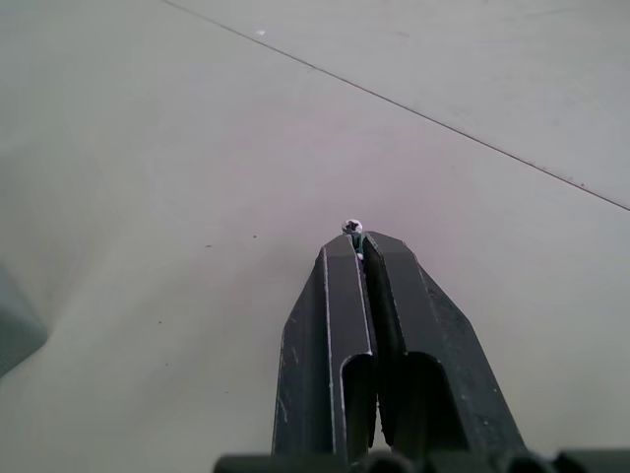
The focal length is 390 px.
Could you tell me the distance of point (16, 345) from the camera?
113 millimetres

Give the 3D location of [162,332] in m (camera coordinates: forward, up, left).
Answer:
(0.116, -0.031, 0.046)

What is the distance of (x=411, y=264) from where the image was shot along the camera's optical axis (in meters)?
0.073

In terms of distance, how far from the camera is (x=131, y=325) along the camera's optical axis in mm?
118

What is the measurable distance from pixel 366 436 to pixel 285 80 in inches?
7.11

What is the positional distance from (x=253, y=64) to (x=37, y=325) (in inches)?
6.37

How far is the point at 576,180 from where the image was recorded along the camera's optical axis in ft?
0.504

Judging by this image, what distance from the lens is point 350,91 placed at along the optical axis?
0.194 metres

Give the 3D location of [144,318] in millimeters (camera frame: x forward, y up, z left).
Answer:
(119, -27, 53)

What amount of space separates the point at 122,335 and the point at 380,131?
0.131 meters

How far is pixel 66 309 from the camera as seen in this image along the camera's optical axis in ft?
0.403

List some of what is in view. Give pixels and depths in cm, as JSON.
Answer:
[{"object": "small screw", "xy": [351, 227], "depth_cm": 10.1}]

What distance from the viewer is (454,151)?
165mm

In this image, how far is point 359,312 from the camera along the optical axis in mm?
65

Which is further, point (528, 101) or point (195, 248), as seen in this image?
point (528, 101)

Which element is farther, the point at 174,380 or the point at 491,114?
the point at 491,114

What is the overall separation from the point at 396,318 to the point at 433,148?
0.121 meters

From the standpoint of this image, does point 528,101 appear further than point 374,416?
Yes
